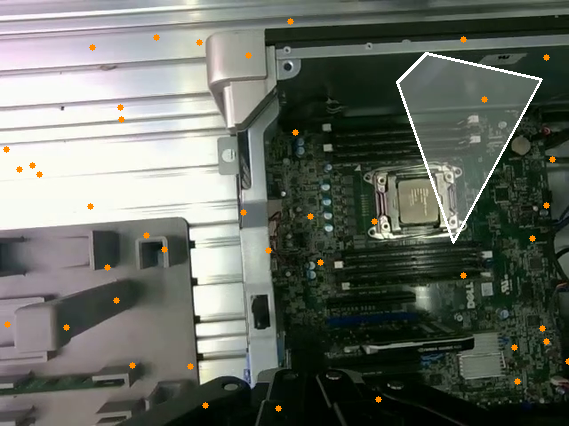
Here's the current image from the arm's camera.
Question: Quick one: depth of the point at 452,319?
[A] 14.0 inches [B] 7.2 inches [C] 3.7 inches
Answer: [A] 14.0 inches

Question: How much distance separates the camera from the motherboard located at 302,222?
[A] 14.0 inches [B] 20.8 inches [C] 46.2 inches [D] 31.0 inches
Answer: [A] 14.0 inches

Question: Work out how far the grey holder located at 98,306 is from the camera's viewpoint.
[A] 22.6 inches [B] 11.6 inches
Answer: [B] 11.6 inches

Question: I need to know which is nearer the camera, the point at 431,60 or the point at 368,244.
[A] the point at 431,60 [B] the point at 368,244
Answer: [A] the point at 431,60

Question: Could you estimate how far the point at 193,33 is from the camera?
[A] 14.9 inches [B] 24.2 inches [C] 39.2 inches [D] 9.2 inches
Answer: [A] 14.9 inches

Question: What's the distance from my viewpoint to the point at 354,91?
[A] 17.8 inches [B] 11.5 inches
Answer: [B] 11.5 inches

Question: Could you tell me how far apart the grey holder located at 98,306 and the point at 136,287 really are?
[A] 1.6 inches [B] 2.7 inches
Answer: [B] 2.7 inches

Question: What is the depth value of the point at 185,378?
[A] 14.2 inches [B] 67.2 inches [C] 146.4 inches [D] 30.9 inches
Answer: [A] 14.2 inches

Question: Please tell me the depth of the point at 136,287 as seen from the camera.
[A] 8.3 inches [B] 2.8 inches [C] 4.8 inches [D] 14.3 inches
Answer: [D] 14.3 inches

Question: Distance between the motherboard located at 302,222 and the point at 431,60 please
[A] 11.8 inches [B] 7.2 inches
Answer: [B] 7.2 inches

